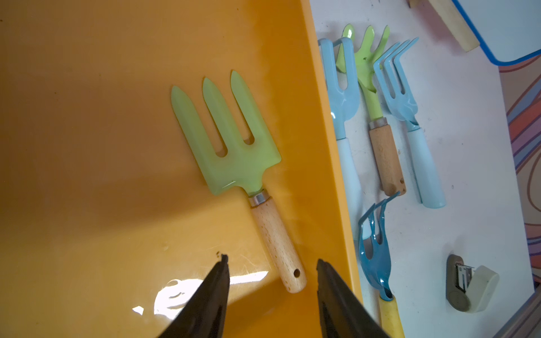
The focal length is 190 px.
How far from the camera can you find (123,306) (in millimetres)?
139

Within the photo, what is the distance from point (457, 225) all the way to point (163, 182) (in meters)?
0.41

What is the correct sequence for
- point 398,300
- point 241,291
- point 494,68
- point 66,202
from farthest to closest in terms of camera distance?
point 494,68 → point 398,300 → point 241,291 → point 66,202

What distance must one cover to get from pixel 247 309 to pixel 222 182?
111 millimetres

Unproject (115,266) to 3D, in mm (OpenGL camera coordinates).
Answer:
(-114, -69, -139)

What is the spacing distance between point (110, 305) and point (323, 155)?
0.18 metres

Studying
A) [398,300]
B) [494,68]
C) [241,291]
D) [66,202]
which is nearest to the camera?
[66,202]

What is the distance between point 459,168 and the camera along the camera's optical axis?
301mm

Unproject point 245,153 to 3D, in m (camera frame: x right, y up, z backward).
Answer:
(-0.022, 0.011, -0.167)

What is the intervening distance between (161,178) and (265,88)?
0.389 ft

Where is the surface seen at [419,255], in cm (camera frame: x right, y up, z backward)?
(20.4, -11.4, -25.9)

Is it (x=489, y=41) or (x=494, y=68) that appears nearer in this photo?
(x=489, y=41)

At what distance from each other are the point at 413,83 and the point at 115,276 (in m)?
0.39

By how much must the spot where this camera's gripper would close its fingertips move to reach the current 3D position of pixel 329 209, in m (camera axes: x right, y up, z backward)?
(0.044, 0.021, -0.046)

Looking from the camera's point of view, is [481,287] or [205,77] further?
[481,287]

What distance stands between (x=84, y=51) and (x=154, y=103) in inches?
2.14

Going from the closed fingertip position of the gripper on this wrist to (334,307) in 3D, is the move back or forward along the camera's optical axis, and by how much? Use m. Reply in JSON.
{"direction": "back", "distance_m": 0.025}

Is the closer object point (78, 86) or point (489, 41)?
point (78, 86)

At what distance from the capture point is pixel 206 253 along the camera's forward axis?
0.529 ft

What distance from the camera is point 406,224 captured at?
253 millimetres

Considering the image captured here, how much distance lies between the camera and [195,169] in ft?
0.53

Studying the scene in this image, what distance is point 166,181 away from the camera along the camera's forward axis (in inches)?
6.01

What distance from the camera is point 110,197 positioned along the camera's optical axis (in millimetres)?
139

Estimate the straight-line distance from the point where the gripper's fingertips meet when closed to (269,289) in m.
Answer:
0.10

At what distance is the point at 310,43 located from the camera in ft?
0.43

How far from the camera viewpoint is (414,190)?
263mm

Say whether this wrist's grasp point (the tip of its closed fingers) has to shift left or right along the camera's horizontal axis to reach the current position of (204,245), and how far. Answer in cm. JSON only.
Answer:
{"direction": "left", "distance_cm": 5.7}
